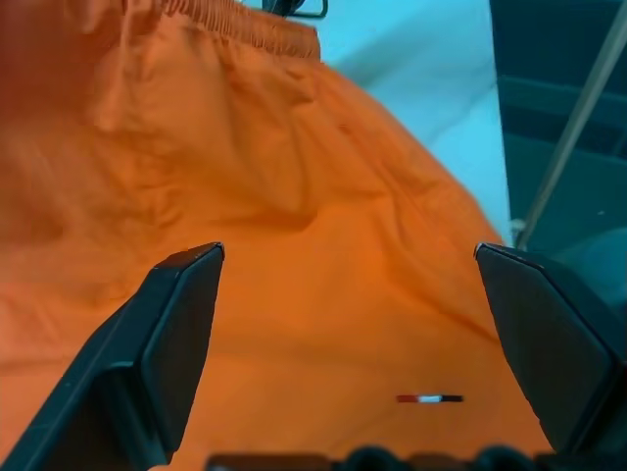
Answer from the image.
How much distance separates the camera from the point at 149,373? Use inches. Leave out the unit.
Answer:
2.4
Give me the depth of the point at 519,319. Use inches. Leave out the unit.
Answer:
3.4
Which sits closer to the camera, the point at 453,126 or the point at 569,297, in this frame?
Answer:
point at 569,297
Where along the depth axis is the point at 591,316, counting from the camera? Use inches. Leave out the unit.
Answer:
2.6
